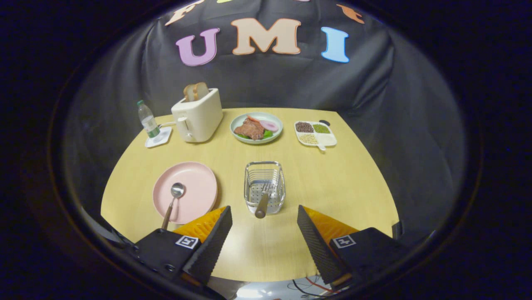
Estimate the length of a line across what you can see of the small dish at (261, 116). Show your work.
Physical size: about 21.1 cm
Edges: (230, 128), (282, 128)
Apparent size = 282 - 230 = 52 px
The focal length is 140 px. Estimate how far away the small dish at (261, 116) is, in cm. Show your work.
Depth = focal length * physical size / apparent size = 140 * 21.1 / 52 = 56.8 cm
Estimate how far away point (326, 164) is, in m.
0.418
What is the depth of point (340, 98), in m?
0.670
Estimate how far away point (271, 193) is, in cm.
32.8
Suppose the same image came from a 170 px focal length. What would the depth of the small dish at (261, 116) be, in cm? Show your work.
Depth = focal length * physical size / apparent size = 170 * 21.1 / 52 = 69.0 cm
